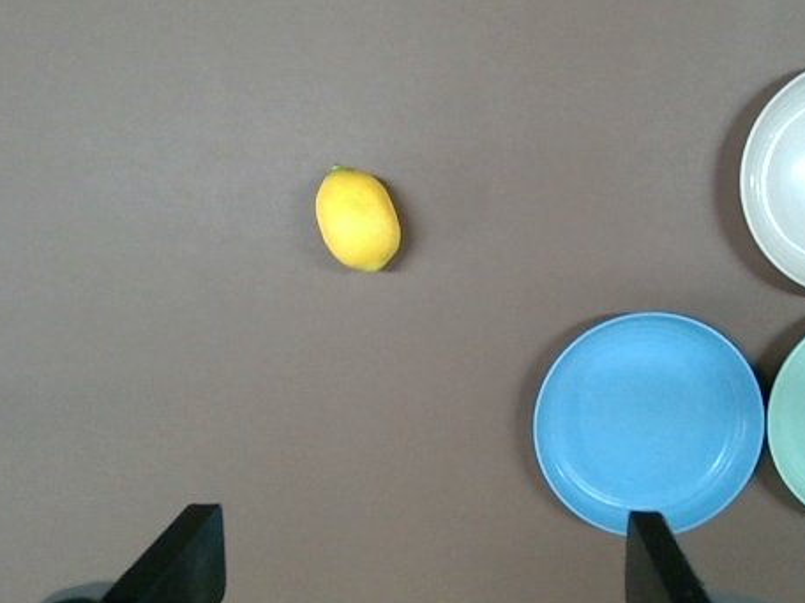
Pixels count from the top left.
> Please report the distance between the fingertips and the lemon. Measure in centimeters. Number only.
39.5
